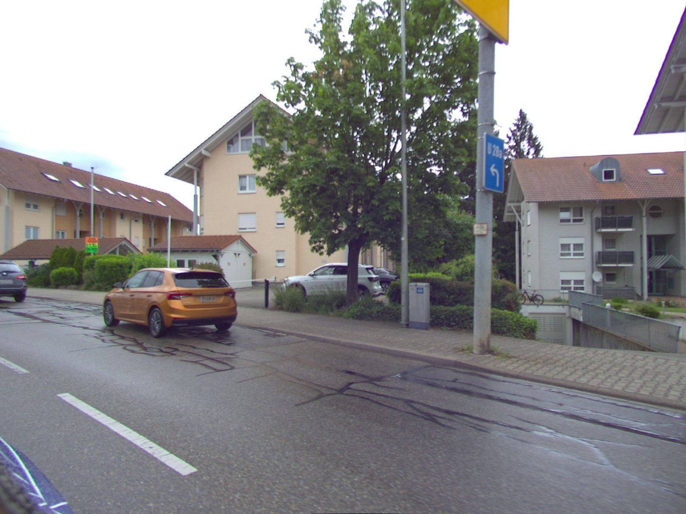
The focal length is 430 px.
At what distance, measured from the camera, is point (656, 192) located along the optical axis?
3260 cm

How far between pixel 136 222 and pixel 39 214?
13.1m

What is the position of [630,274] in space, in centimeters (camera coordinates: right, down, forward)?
(2392, 144, 3450)

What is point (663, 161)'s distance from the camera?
37047mm

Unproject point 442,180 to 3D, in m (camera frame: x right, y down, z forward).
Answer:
(2.80, -2.08, 11.86)

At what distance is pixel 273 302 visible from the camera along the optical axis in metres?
14.0

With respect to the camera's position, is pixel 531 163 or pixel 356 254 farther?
pixel 531 163

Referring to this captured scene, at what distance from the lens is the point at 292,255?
3068 cm

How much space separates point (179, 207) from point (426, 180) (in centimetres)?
6129

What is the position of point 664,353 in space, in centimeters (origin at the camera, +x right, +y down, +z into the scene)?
(1071, 312, 1378)

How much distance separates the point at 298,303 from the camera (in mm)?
13255

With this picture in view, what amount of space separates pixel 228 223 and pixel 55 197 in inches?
847

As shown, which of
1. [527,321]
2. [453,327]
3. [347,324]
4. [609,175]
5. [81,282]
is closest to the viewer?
[527,321]

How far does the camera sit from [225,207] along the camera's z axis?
3197 cm

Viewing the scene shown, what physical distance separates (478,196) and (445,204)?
4.27m

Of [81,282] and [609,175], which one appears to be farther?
[609,175]

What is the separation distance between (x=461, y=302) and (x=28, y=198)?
43.7 metres

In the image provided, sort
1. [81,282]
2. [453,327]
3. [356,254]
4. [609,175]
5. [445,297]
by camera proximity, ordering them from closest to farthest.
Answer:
1. [453,327]
2. [445,297]
3. [356,254]
4. [81,282]
5. [609,175]

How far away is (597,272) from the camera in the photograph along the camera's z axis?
33909 mm

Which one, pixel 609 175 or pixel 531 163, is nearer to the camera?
pixel 609 175

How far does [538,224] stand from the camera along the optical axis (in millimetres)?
35111

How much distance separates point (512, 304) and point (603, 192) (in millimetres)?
28691

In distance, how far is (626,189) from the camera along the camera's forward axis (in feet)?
110
